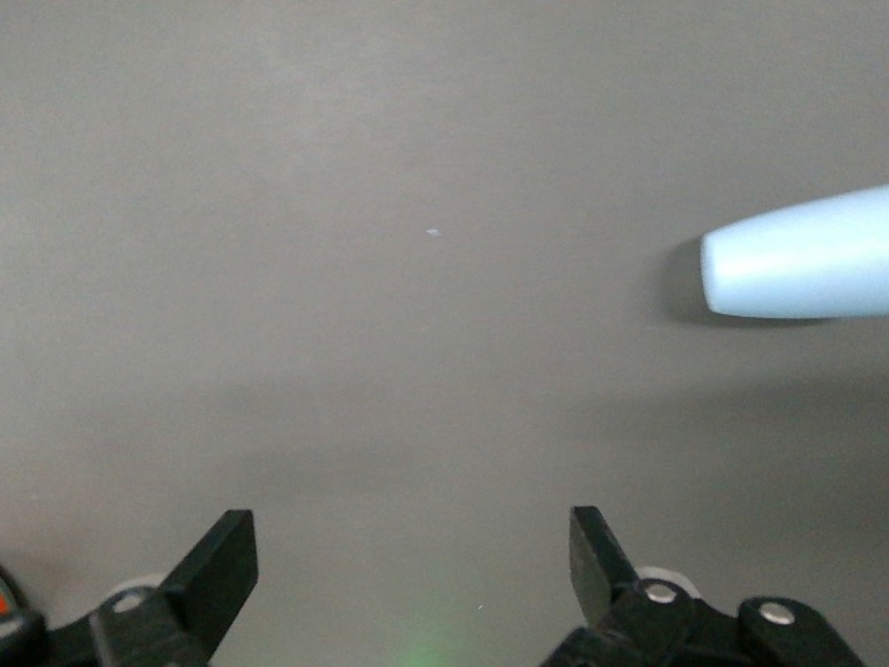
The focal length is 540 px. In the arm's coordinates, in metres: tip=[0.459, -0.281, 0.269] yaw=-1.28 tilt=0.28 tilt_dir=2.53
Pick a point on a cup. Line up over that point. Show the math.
Cup: at (806, 254)
Where the gripper would land: (511, 329)
Offset right in the picture ≈ 0.178 m
Offset up in the picture ≈ 0.066 m
Picture right, in the arm's axes = (cos(yaw), sin(yaw)) = (cos(-1.28), sin(-1.28)) = (0.287, -0.958)
Picture up, in the arm's axes = (-sin(yaw), cos(yaw)) = (0.958, 0.287)
Move = offset right × picture right + offset up × picture up = 0.178 × (0.287, -0.958) + 0.066 × (0.958, 0.287) = (0.114, -0.152) m
Goal = tip + move = (0.459, -0.281) + (0.114, -0.152) = (0.573, -0.433) m
Distance to move = √(0.114² + (-0.152)²) = 0.190 m
Lined up before moving (within 0.02 m)? 0.190 ≥ 0.02, so no
